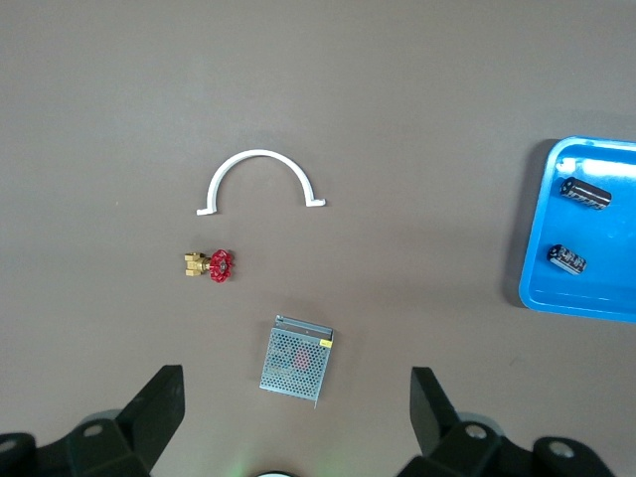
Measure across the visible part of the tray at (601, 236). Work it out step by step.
Actual span ~ 26.2 cm
Edge pixels: (576, 315), (596, 138)
Span in the image = sqrt((596 - 576)**2 + (315 - 138)**2) = 178 px
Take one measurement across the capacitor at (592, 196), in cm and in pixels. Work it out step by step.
Actual span ~ 6.9 cm
Edge pixels: (563, 184), (609, 203)
Span in the image = sqrt((609 - 563)**2 + (203 - 184)**2) = 50 px
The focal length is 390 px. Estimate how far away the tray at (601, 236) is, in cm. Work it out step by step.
Depth = focal length * actual span / span in the image = 390 * 26.2 / 178 = 57.4 cm
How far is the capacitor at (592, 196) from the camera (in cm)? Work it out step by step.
Depth = focal length * actual span / span in the image = 390 * 6.9 / 50 = 53.8 cm
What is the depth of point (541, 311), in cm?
58.4
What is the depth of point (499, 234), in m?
0.604
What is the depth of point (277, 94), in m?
0.585
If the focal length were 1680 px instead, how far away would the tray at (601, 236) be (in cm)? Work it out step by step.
Depth = focal length * actual span / span in the image = 1680 * 26.2 / 178 = 247.3 cm
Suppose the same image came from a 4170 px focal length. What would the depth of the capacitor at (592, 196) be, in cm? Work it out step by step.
Depth = focal length * actual span / span in the image = 4170 * 6.9 / 50 = 575.5 cm
